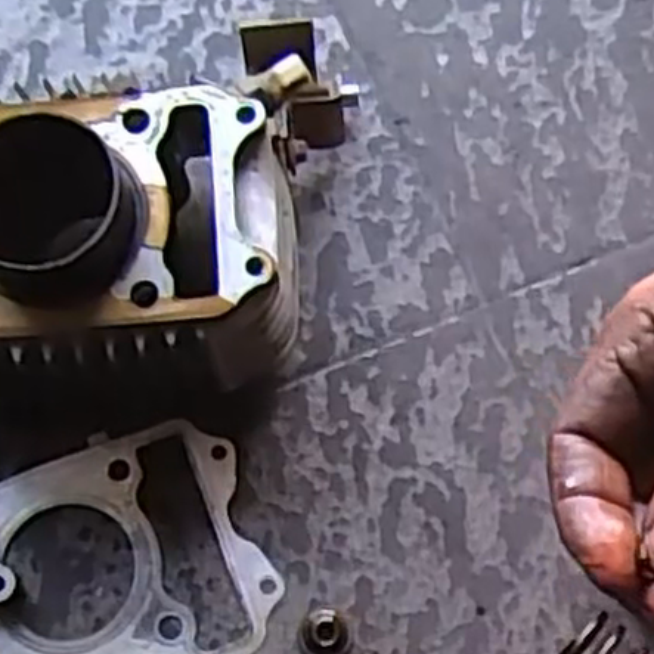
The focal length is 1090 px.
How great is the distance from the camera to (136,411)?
43.9 cm

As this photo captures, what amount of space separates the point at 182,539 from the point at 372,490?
78 mm

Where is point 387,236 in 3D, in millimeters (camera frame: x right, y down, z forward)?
(26, -38, 469)

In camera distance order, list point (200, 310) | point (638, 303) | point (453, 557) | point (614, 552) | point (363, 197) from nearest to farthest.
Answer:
point (614, 552) → point (638, 303) → point (200, 310) → point (453, 557) → point (363, 197)

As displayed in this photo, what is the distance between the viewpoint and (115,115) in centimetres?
40.4

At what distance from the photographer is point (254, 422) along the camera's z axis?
0.441m

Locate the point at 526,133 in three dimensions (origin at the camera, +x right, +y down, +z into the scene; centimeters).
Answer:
(8.7, -8.4, 48.7)

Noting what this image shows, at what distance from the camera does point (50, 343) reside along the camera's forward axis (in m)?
0.383

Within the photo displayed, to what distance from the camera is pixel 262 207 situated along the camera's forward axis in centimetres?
40.2

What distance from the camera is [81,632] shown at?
0.409 m

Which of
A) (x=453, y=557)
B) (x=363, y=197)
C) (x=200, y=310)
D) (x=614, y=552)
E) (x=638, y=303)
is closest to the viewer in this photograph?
(x=614, y=552)

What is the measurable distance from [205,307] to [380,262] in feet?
0.351

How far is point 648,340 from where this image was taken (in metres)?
0.282

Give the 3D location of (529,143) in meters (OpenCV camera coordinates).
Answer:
(0.089, -0.080, 0.486)

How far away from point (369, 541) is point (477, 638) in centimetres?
5.6

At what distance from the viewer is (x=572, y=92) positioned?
0.494 metres

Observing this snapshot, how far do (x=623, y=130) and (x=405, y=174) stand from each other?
0.099 metres

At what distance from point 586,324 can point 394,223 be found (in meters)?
0.091

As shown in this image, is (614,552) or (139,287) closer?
(614,552)

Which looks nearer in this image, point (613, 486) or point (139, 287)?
point (613, 486)

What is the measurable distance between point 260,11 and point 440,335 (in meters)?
0.175

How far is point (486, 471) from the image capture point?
1.427 feet

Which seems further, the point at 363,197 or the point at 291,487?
the point at 363,197
